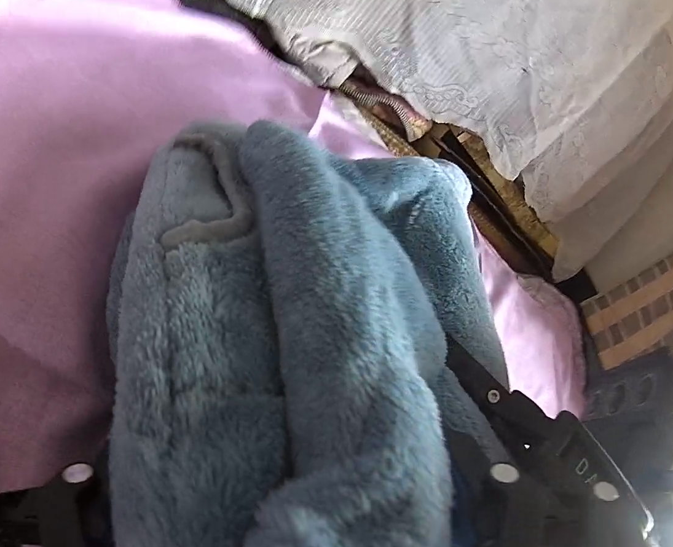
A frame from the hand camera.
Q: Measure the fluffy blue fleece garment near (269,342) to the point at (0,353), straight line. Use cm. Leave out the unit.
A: 8.3
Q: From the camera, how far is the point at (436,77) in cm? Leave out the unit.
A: 45.7
